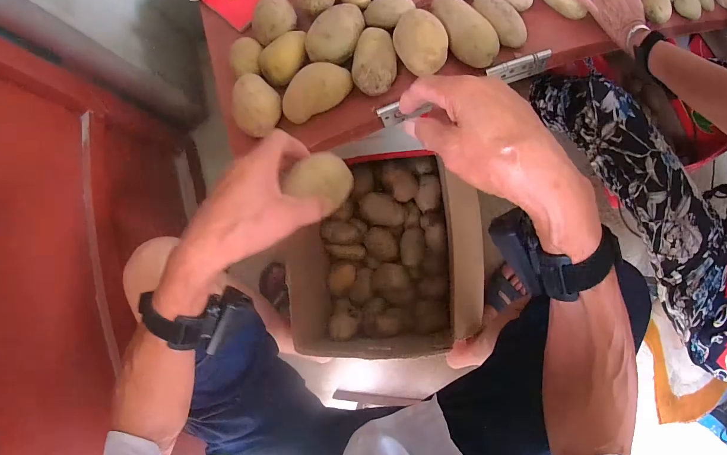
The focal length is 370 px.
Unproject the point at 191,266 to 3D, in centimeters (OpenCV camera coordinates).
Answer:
(-13.2, 2.9, 25.8)

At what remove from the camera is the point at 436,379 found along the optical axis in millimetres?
712

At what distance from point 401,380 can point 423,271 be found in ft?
0.804

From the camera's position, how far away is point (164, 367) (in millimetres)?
270

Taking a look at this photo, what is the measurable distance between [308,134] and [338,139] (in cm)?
3.8

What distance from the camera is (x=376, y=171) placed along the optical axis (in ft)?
2.504

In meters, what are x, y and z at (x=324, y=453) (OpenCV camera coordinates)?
(-0.047, 0.340, 0.474)

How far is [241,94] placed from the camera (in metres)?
0.417

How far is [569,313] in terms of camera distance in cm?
22.6

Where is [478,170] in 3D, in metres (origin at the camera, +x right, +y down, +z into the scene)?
(0.076, -0.038, 0.229)

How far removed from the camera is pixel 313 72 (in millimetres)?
404

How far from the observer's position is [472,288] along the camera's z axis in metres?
0.571

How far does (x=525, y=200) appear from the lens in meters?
0.211

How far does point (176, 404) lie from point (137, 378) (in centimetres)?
6.0

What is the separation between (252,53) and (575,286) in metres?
0.467

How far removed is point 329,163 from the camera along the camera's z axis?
1.151ft

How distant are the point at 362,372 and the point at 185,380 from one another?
0.521 meters
